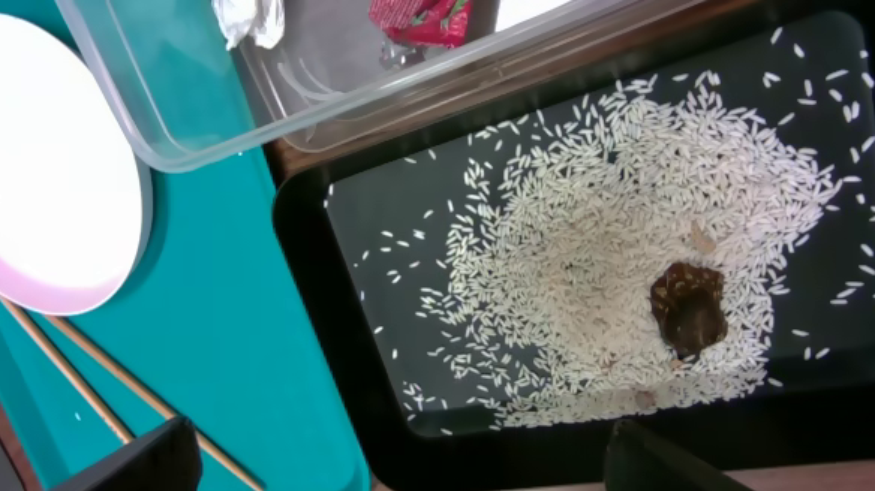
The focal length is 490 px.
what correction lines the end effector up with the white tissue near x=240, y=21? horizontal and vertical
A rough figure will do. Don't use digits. Left by seventy-seven millimetres and up by eighty-two millimetres.
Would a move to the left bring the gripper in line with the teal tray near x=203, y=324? Yes.
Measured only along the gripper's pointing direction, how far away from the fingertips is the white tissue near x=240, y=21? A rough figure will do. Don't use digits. One hundred eighty-four millimetres.
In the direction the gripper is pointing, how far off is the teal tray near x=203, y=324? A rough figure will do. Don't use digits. Two hundred seven millimetres.
